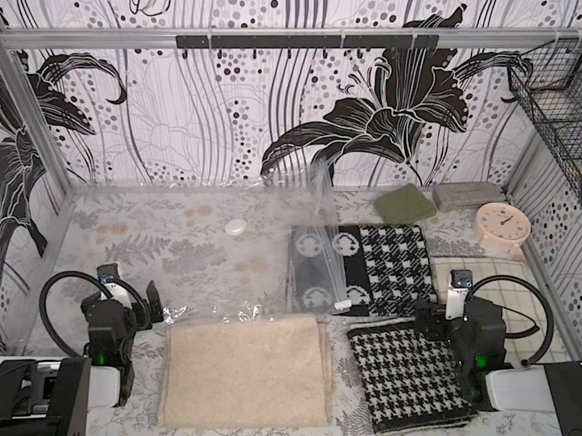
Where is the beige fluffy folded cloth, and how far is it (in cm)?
(238, 372), 88.5 cm
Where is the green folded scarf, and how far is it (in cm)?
(405, 204), 115.1 cm
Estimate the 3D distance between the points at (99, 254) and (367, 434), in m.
0.714
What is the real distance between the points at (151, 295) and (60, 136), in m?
0.528
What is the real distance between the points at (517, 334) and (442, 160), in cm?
56.2
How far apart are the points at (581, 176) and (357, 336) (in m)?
0.469
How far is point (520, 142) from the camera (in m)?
1.170
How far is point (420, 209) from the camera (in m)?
1.131
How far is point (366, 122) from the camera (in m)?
1.123
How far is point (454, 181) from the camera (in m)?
1.264
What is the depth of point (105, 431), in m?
0.854
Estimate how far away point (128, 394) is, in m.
0.726
